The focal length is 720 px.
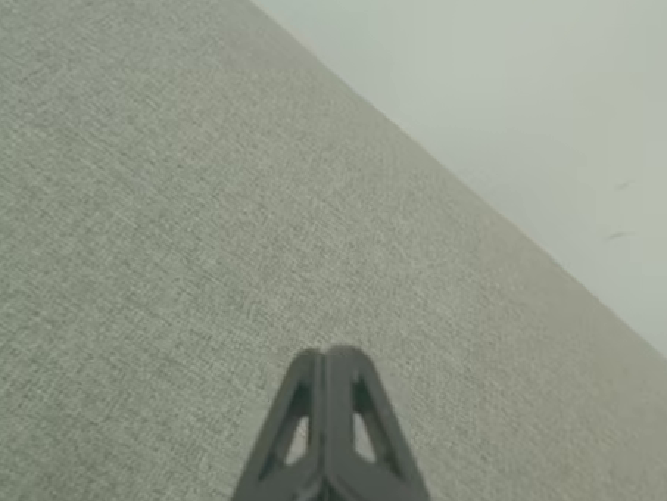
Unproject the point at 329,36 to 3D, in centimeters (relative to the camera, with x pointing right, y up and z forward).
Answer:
(-0.4, 17.7, 62.8)

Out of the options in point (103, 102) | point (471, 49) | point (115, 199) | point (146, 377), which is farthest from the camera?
point (471, 49)

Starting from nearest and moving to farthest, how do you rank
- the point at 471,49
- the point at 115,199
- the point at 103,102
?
1. the point at 115,199
2. the point at 103,102
3. the point at 471,49

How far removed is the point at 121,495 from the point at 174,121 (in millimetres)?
158

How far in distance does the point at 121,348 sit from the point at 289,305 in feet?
0.23

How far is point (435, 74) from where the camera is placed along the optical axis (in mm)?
630

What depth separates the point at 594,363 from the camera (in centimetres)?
38.7

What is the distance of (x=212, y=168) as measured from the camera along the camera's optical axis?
0.902 feet

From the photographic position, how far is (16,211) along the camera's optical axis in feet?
0.67

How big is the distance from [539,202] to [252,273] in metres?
0.47

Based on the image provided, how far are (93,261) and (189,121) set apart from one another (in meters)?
0.10

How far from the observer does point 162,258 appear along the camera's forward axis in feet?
0.74

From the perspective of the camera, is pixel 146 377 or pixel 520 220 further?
pixel 520 220

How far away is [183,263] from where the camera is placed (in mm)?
231

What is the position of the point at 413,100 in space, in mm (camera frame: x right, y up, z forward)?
(68, 127, 643)

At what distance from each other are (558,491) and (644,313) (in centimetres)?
47.3

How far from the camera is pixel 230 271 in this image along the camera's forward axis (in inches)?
9.49

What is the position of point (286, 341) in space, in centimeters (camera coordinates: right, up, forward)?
(-1.5, -3.0, 23.4)

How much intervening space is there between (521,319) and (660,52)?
0.35 metres

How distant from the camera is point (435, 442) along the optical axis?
0.25m

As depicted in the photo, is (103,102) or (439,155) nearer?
(103,102)

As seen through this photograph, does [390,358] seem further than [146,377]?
Yes

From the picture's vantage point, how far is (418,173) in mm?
411
